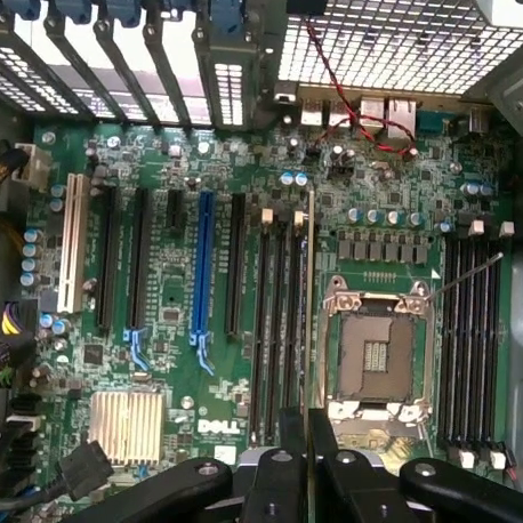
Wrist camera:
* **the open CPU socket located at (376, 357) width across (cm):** 7.7
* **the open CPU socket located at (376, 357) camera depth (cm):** 29.6
